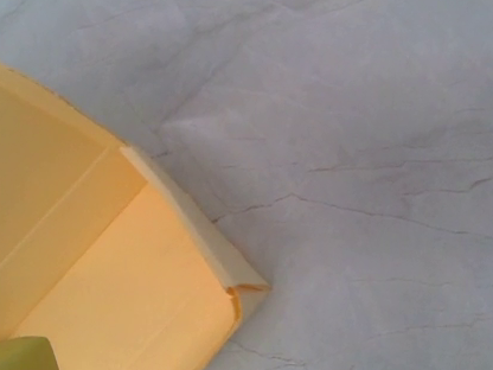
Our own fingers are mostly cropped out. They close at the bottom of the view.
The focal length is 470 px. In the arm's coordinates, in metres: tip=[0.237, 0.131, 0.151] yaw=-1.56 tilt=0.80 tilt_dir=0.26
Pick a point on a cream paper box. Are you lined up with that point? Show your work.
Cream paper box: pixel (46, 231)
Going straight down, the gripper lands at: (359, 344)
Error right in the picture ≈ -0.155 m
Error up in the picture ≈ 0.057 m
Picture right, in the arm's axes = (cos(yaw), sin(yaw)) = (cos(-1.56), sin(-1.56)) = (0.011, -1.000)
Picture up, in the arm's axes = (-sin(yaw), cos(yaw)) = (1.000, 0.011)
Move = error right · picture right + error up · picture up = -0.155 · (0.011, -1.000) + 0.057 · (1.000, 0.011) = (0.055, 0.156) m
Goal = tip + move = (0.237, 0.131) + (0.055, 0.156) = (0.292, 0.287) m
Length of the move = √(0.055² + 0.156²) = 0.165 m
Lined up (within 0.02 m)? 0.165 ≥ 0.02, so no
